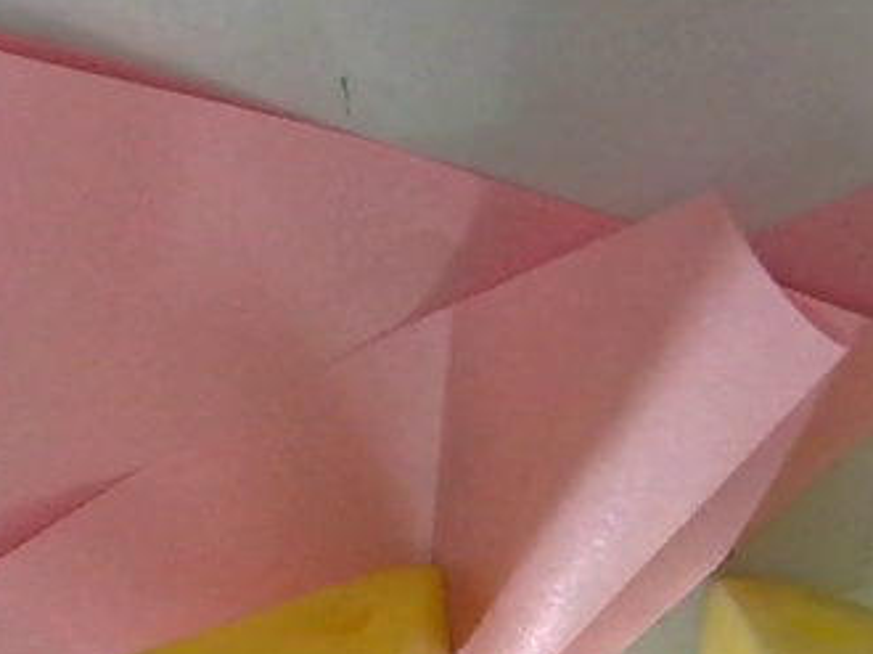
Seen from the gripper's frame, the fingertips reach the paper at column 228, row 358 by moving 3.0 centimeters left, 2.5 centimeters up and 0.4 centimeters forward.
